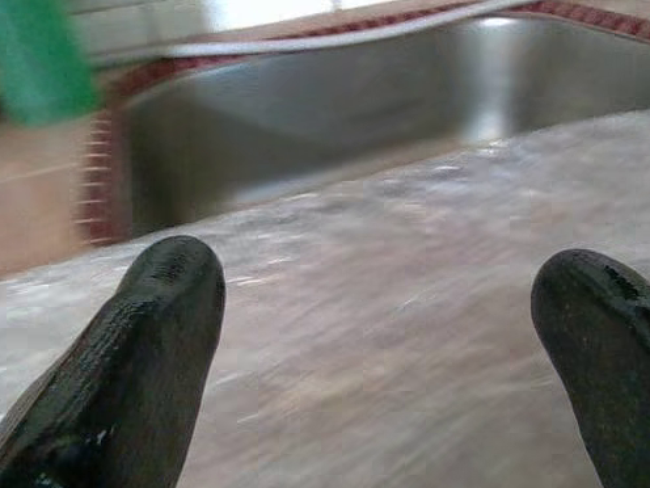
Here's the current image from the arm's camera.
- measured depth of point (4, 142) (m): 0.332
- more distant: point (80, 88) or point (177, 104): point (177, 104)
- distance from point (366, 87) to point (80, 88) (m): 0.253
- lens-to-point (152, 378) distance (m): 0.071
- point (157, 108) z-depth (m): 0.429
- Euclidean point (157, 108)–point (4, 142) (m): 0.124
